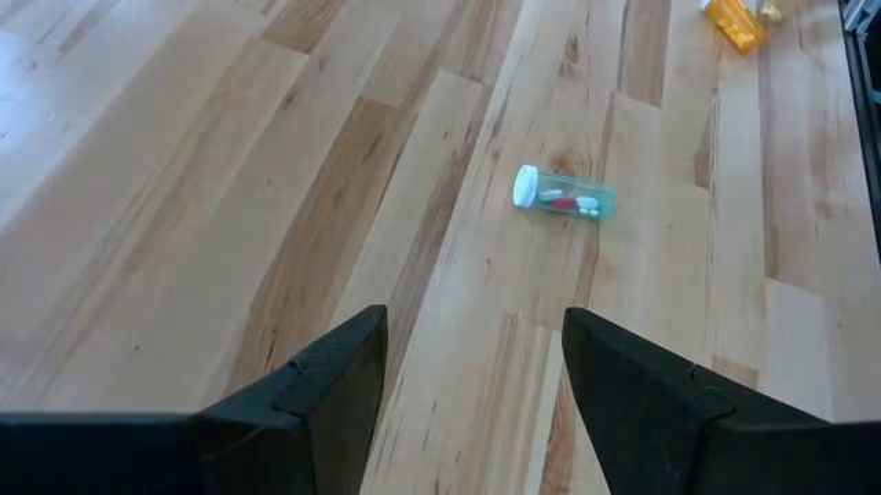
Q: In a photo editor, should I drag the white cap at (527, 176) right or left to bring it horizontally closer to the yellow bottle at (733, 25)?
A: right
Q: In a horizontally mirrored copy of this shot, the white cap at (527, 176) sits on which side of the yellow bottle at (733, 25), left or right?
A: right
